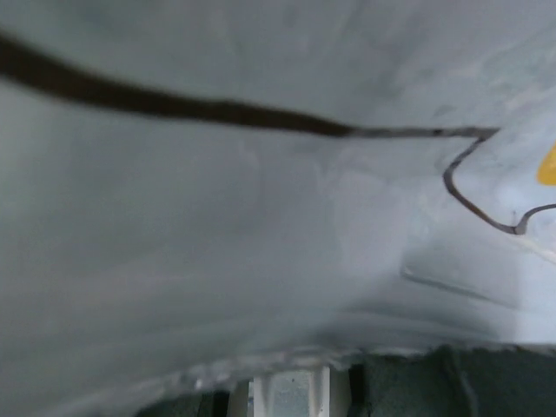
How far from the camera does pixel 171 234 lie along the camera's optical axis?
0.159 metres

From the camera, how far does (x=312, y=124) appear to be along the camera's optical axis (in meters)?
0.178

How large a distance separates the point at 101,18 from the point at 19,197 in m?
0.082

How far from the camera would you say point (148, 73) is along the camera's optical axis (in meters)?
0.168

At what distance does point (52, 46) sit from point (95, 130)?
0.039 metres

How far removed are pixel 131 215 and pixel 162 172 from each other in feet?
0.072

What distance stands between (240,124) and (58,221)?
0.086 m

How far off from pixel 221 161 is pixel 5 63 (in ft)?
0.310

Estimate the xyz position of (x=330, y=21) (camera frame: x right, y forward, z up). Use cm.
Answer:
(2.4, 16.8, 8.5)

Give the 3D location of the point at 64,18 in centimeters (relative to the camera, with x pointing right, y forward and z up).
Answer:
(-8.9, 16.1, 7.9)

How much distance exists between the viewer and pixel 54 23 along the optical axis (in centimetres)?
16.1

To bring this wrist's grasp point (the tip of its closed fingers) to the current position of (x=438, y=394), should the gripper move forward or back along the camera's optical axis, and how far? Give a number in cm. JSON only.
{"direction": "back", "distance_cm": 11.5}

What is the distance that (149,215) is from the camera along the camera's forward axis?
160 mm

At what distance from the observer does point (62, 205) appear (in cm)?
16.0

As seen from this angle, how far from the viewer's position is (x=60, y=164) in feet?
0.529

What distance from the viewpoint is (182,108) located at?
6.66 inches

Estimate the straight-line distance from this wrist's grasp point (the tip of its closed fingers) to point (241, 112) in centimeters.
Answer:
7.2

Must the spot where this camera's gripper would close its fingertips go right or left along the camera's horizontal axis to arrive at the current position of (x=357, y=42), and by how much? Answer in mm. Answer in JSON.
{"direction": "right", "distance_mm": 32}

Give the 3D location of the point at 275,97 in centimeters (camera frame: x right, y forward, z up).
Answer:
(-0.1, 17.3, 5.1)

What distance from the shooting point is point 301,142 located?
174 millimetres

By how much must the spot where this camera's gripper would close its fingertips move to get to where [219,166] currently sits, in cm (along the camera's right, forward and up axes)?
(-3.1, 1.6, 4.0)

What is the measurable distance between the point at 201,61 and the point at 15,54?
0.242ft
